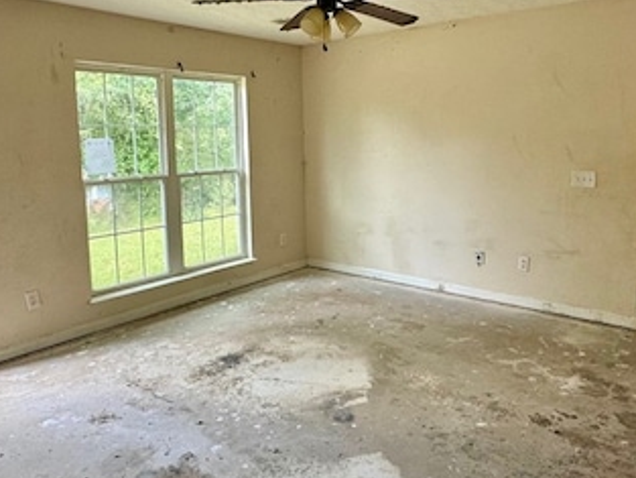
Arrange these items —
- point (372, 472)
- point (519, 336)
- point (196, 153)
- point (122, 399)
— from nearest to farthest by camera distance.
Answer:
point (372, 472) → point (122, 399) → point (519, 336) → point (196, 153)

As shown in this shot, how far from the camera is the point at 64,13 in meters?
3.76

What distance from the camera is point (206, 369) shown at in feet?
11.6

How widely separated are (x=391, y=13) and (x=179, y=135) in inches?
98.1

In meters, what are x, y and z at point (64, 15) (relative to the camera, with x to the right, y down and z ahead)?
(-1.74, -1.57, 3.76)

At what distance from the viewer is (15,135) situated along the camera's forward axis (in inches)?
144

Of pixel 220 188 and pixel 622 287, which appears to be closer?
pixel 622 287

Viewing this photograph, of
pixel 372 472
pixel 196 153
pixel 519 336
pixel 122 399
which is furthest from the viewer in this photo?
pixel 196 153

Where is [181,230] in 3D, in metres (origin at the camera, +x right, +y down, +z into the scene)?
(-1.15, -0.10, 4.80)

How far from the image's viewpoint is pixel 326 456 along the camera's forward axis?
255 centimetres

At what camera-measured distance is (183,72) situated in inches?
177

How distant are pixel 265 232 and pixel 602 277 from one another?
307 cm

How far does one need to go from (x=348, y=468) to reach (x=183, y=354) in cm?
168

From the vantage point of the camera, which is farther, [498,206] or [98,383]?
[498,206]

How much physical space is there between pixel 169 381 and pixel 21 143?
1849mm

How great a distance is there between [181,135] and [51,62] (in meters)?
1.17

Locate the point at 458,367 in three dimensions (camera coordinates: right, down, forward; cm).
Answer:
(88, 77, 338)

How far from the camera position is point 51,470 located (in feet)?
8.48

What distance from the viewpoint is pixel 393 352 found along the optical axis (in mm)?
3637

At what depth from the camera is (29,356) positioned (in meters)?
3.87

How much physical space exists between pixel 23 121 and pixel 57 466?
2.23 meters

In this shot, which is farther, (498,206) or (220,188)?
(220,188)

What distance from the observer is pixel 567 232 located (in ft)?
13.1
